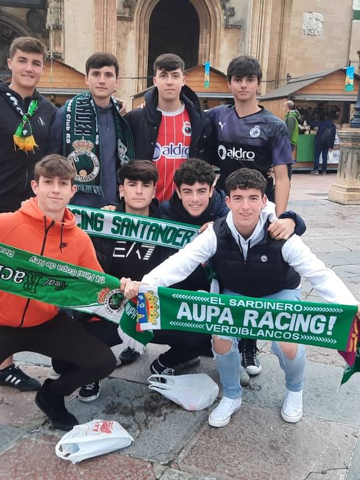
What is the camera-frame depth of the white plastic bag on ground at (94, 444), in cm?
264.3
